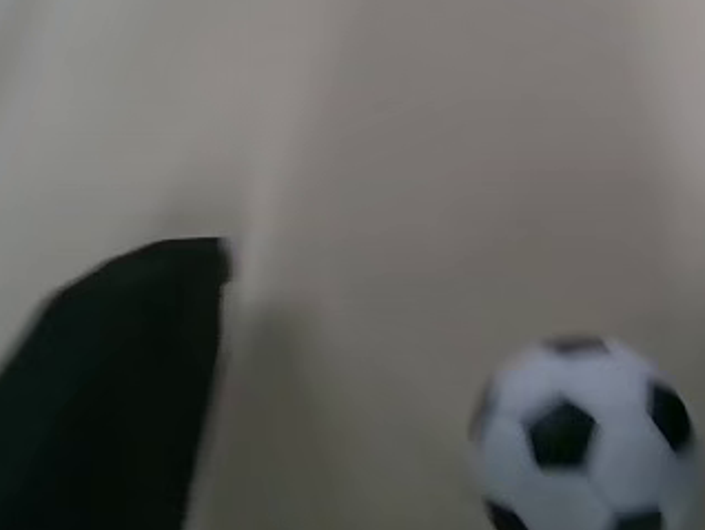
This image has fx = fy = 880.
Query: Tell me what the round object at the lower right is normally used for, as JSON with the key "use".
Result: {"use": "playing soccer or similar ball games"}
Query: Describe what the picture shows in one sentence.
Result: A blurry close-up shows a black and white soccer-style ball at the lower right and a dark, curved-edged shape at the lower left, against a plain greyish background.
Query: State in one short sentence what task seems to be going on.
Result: The gripper seems to be near a ball, possibly to pick it up or having just put it down.
Query: Along the viewing direction, how far away is the spot at pixel (x=267, y=342)?
Result: 11 centimeters
